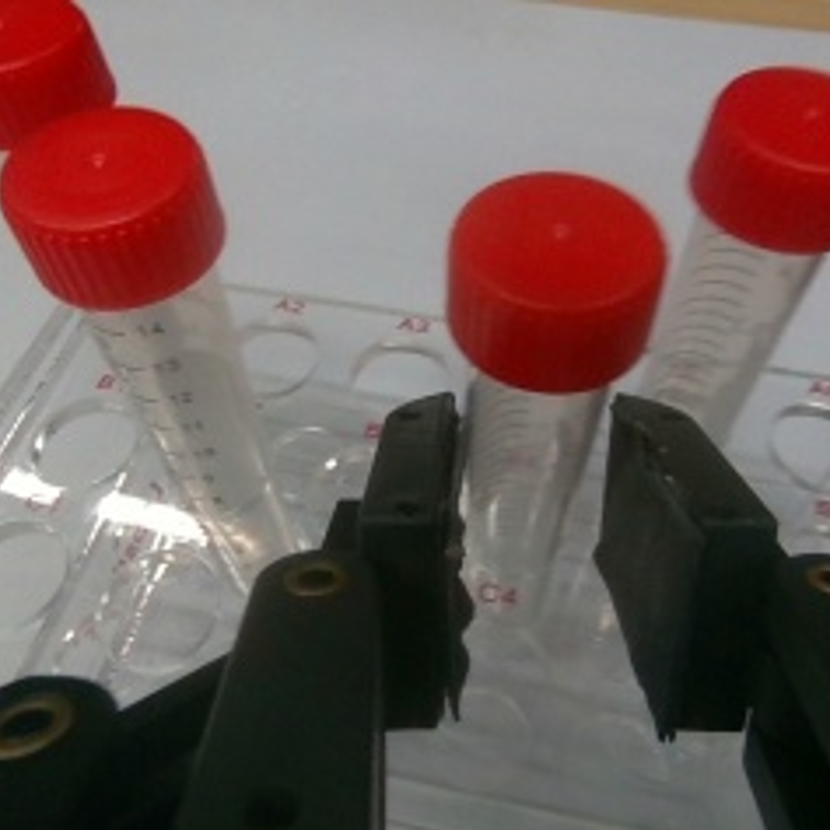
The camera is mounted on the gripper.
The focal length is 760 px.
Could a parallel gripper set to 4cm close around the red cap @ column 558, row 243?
Yep
